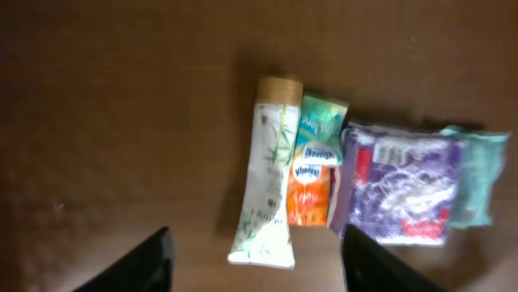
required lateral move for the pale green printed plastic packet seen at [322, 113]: Right
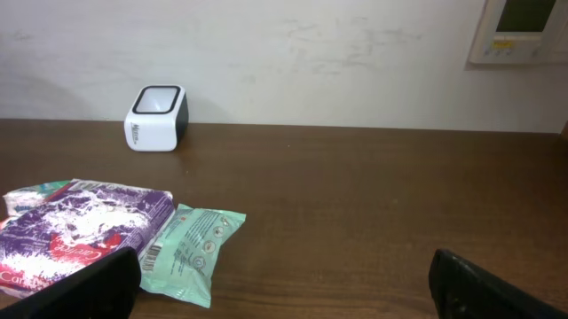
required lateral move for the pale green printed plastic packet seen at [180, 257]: Left
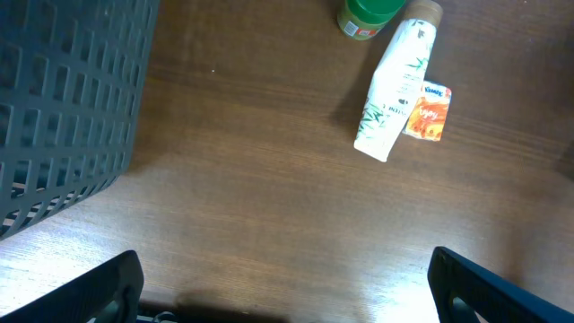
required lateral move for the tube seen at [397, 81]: Right
